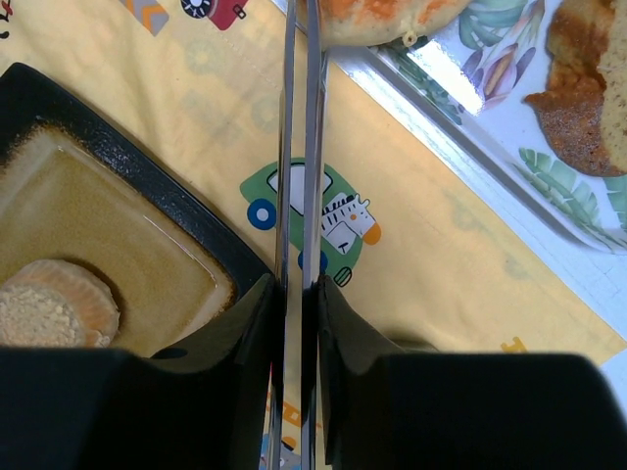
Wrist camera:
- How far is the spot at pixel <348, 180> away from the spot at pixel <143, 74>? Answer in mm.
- The distance separating the spot at pixel <348, 180> and the spot at pixel <143, 74> is roughly 132 millimetres.
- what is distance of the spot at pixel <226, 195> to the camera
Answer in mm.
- The camera sees the spot at pixel <226, 195> at a depth of 233 millimetres.
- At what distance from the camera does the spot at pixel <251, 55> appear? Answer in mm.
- Seen from the camera, the spot at pixel <251, 55> lies at a depth of 211 millimetres.
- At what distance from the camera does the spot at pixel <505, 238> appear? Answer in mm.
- The camera depth at the spot at pixel <505, 238> is 228 millimetres.
